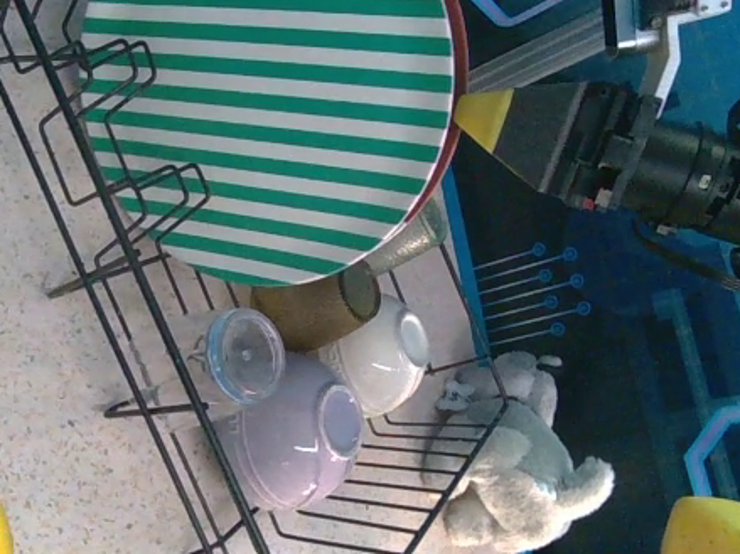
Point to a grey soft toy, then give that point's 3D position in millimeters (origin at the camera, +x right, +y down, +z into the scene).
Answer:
(526, 468), at (148, 182, 629)

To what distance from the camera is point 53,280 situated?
1.298 feet

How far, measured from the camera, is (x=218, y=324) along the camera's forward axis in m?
0.363

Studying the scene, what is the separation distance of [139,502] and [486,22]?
0.706m

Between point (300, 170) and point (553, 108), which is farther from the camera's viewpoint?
point (300, 170)

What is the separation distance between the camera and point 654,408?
31.40 inches

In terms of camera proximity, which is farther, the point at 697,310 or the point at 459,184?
the point at 459,184

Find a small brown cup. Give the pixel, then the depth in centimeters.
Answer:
[312, 310], 47.5 centimeters

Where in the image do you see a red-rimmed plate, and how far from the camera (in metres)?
[457,46], 0.367 metres

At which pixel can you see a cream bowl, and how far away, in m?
(381, 356), 0.537 m

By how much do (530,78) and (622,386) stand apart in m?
0.428

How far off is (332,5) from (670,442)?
0.652 meters

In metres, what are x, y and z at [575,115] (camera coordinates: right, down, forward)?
(0.106, -0.084, 0.349)

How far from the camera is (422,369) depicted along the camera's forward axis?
0.561 m

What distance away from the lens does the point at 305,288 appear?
476 millimetres

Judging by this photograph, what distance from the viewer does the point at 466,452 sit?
0.666 m

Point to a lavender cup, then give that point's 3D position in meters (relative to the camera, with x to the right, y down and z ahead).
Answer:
(290, 442), at (-0.052, 0.108, 0.424)

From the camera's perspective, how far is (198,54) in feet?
1.332

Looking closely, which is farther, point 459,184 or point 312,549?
point 459,184

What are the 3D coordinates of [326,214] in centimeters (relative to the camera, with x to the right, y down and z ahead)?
(-2.8, -3.8, 40.6)

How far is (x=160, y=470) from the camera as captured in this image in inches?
16.64

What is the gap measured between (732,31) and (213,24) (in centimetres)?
66.8
